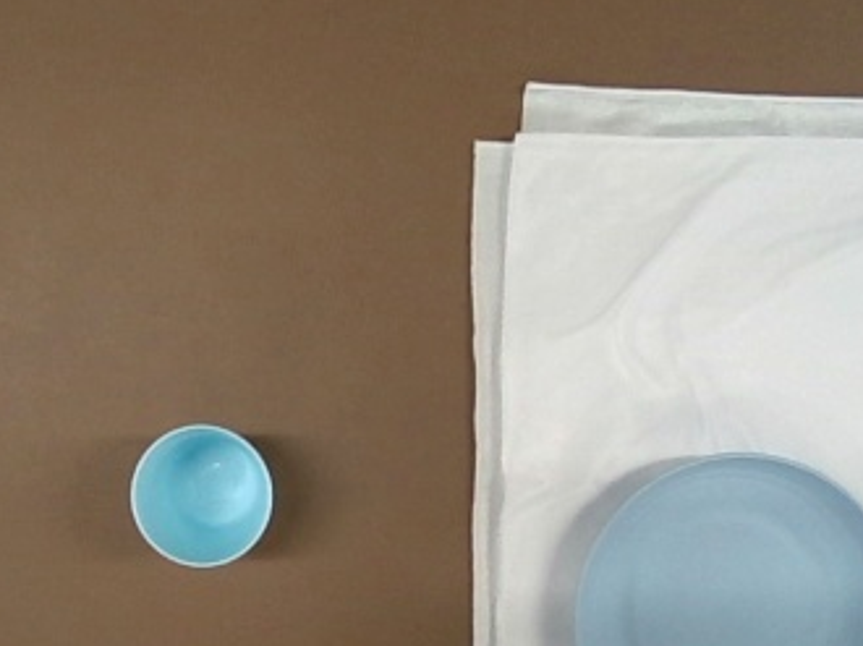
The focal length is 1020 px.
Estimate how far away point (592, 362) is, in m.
0.618
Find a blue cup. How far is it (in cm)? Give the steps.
Location: (202, 490)
Endpoints: (132, 495), (270, 495)
Apparent span = 270 − 132 = 138 px
Actual span ≈ 8.3 cm
Depth = focal length × actual span ÷ apparent span = 1020 × 8.3 ÷ 138 = 61.3 cm
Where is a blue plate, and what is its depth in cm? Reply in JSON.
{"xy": [736, 597], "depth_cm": 61.9}
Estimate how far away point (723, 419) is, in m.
0.619
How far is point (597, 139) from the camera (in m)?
0.614
